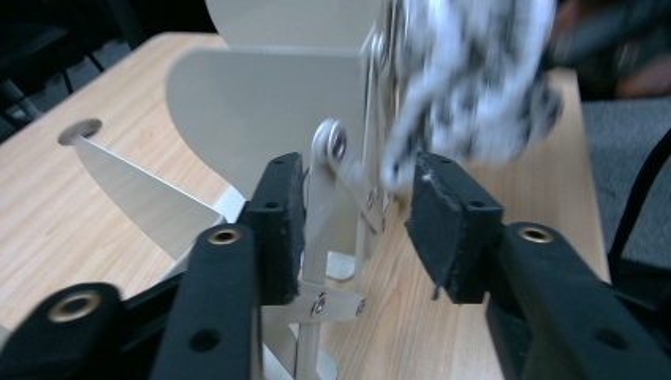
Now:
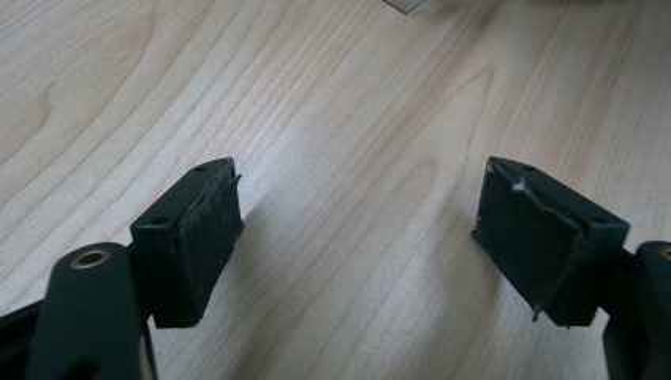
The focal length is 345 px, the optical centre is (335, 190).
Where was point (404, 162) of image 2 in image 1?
out of view
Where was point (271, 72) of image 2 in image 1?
out of view
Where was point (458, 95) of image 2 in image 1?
out of view
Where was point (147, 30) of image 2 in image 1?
out of view
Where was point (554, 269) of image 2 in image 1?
on the gripper
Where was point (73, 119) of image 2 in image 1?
out of view
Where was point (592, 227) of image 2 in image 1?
on the gripper
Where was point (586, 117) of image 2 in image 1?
out of view
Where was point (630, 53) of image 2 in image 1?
out of view
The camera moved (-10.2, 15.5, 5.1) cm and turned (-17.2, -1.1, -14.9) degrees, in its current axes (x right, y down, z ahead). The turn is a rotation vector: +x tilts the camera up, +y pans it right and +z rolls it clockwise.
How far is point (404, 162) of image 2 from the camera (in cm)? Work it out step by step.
In image 1: out of view, so can't triangulate
Depth ≈ 11.2 cm
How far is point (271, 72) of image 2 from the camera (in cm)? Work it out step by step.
In image 1: out of view, so can't triangulate
Depth ≈ 12.9 cm
